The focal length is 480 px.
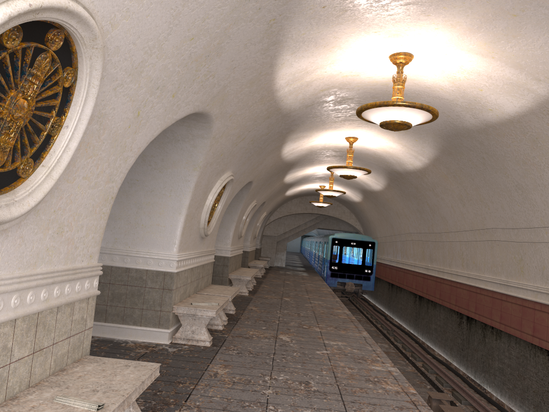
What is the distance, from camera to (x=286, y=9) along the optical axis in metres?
4.19

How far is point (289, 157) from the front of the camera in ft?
38.9

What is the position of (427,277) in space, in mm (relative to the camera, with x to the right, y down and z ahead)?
(4413, 2063, 13707)

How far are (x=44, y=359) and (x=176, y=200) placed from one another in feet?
11.8

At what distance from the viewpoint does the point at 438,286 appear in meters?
12.7

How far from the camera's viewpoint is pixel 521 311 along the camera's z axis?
8.11 meters

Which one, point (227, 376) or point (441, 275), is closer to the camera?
point (227, 376)

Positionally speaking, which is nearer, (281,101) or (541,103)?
(541,103)

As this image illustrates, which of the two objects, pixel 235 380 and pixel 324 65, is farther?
pixel 324 65

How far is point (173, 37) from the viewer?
3.37 m

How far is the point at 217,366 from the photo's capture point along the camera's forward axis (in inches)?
222

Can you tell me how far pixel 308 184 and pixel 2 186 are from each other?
1750 cm

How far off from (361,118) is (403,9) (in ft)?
5.32

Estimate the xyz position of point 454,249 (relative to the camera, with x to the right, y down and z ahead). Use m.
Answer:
(4.36, 1.04, 11.48)

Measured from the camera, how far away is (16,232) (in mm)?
2645

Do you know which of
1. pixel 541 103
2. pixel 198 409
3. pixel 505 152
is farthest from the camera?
pixel 505 152

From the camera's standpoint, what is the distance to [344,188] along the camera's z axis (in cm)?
1965

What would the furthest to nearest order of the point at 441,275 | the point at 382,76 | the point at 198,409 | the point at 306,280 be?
the point at 306,280 > the point at 441,275 > the point at 382,76 > the point at 198,409

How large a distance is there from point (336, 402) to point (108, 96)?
11.8 feet

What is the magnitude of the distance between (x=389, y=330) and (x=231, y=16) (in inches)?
530

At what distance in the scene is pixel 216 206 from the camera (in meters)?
8.59

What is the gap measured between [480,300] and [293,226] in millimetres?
16446

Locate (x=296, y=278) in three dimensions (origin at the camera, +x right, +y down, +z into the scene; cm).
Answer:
(90, 301, 1967)
